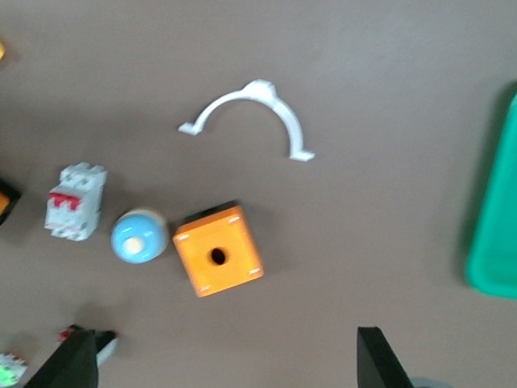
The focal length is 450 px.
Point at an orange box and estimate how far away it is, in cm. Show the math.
Position in the image: (213, 241)
Edge pixels: (183, 261), (251, 237)
Size in the image = √((251 − 183)² + (261 − 237)²) = 72 px
Physical size ≈ 8.0 cm
Distance from the camera = focal length × physical size / size in the image = 450 × 8.0 / 72 = 50.0 cm
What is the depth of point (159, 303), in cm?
56.8
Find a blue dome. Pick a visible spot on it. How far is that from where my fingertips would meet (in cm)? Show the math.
Where the fingertips would meet: at (226, 336), depth ≈ 16.4 cm
Blue dome: at (140, 237), depth ≈ 50.8 cm
Ahead = object depth − fingertip depth = 50.8 − 16.4 = 34.4 cm
Right of the fingertips ≈ -12.2 cm
Down from the fingertips ≈ 1.1 cm
Total distance = √(ahead² + right² + down²) = √(34.4² + (-12.2)² + 1.1²) = 36.5 cm
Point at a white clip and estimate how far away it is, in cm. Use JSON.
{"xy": [259, 92], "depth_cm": 50.1}
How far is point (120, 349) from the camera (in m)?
0.583
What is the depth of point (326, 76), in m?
0.508
